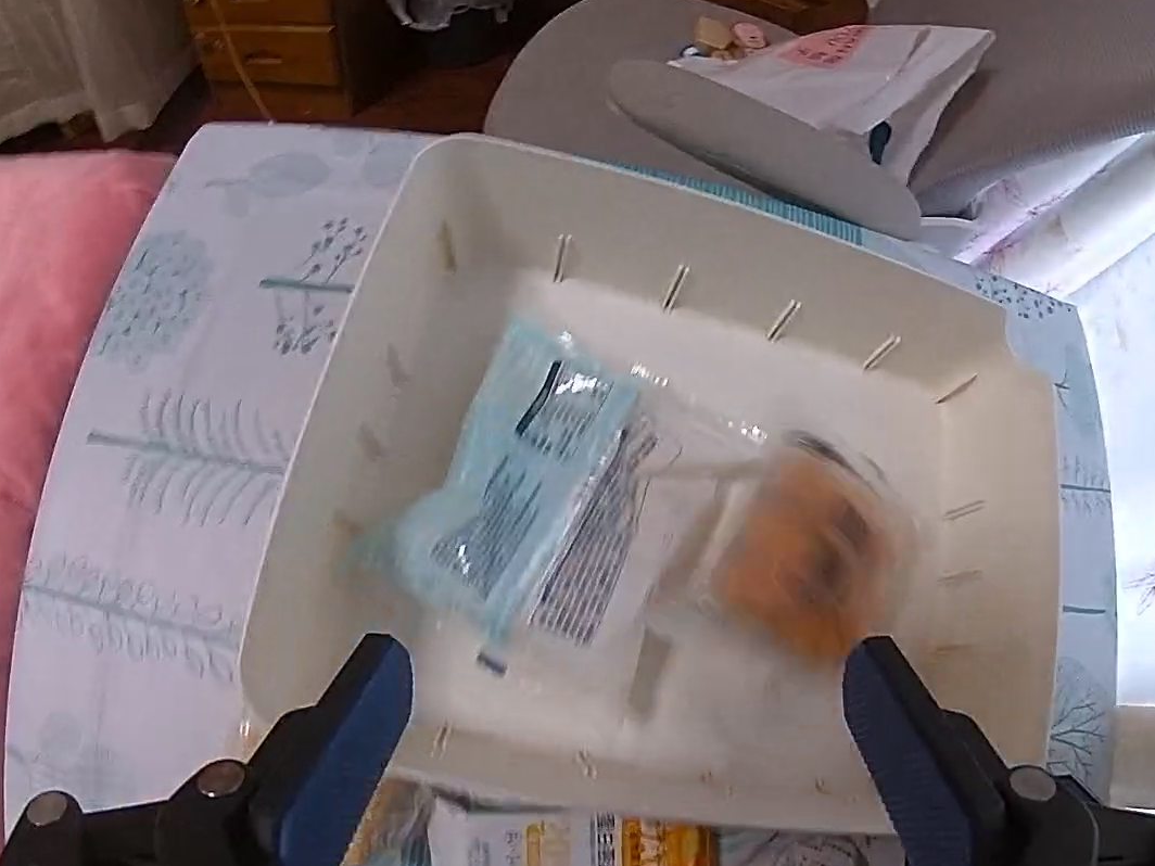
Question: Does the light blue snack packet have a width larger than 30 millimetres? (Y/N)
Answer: Y.

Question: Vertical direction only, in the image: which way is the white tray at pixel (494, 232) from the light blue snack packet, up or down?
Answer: Up.

